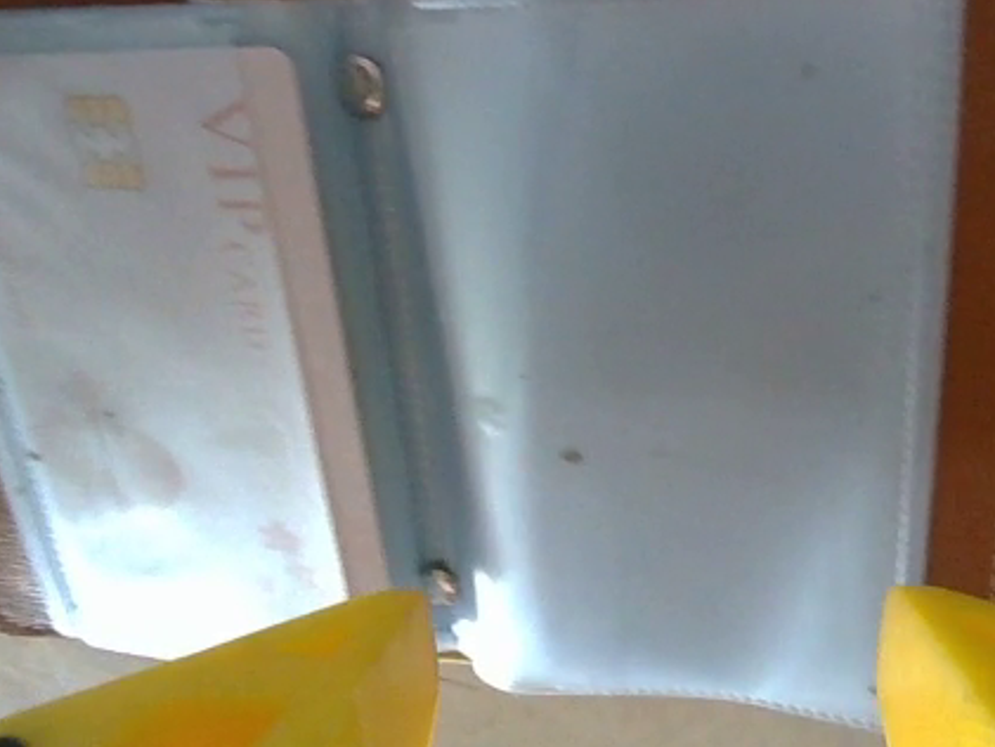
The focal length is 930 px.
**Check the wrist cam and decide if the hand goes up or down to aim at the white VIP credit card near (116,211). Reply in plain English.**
It's up.

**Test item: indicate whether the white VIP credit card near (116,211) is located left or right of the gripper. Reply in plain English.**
For the white VIP credit card near (116,211), it's left.

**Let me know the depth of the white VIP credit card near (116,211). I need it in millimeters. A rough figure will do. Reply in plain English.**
Its depth is about 113 mm.

